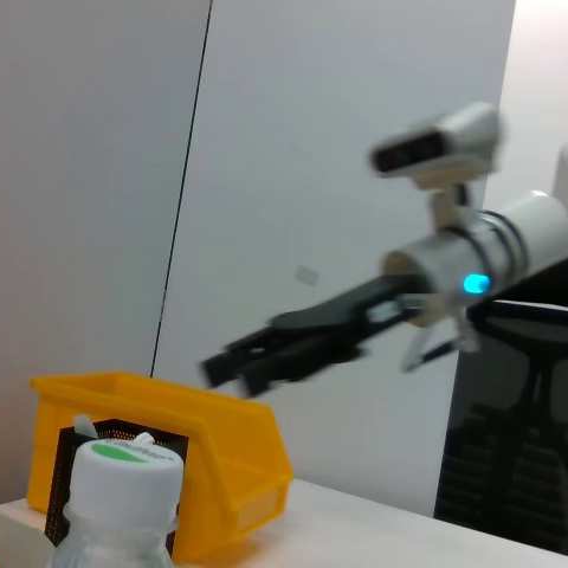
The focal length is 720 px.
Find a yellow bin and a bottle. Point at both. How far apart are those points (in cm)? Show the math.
Yellow bin: pixel (238, 470), depth ~ 68.9 cm
Bottle: pixel (120, 511), depth ~ 19.7 cm
Offset across the image ~ 12.1 cm
Depth offset = 68.9 - 19.7 = 49.2 cm
Straight-line distance = sqrt(offset across the image**2 + depth offset**2) = sqrt(12.1**2 + 49.2**2) = 50.7 cm
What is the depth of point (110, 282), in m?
0.87
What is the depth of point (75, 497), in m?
0.20
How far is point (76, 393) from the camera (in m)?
0.62
